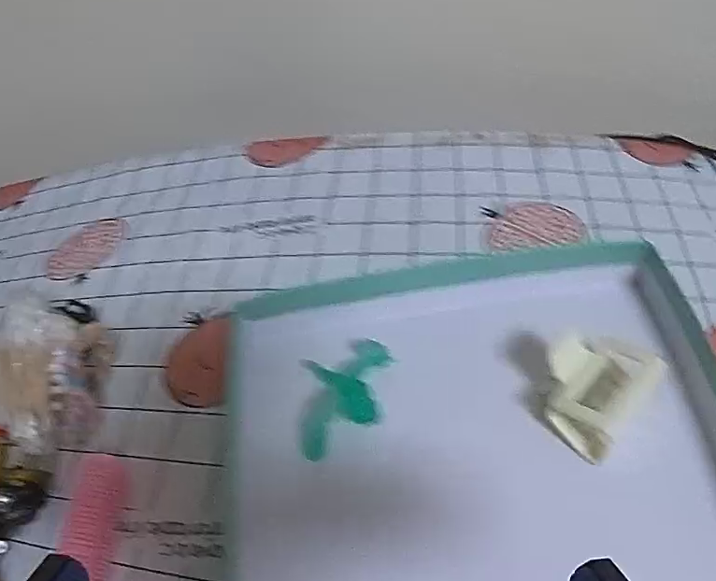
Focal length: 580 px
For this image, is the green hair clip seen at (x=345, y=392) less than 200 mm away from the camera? No
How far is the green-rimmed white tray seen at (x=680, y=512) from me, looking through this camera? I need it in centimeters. 21.4 cm
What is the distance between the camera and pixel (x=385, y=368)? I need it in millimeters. 289 mm
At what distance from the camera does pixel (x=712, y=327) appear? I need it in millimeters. 282 mm
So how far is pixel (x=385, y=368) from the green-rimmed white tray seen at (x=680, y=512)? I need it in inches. 6.3 in
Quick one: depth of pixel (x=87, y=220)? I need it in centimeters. 44.1 cm
